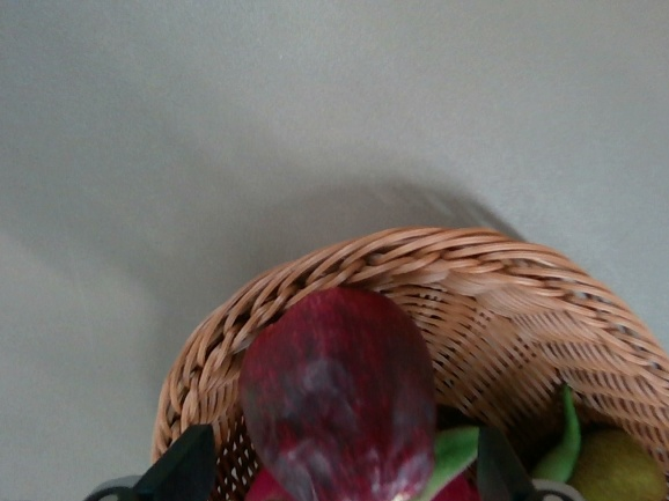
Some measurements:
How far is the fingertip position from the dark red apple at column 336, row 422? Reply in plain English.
Distance from the claw tips to the dark red apple at column 336, row 422 is estimated at 3.0 centimetres.
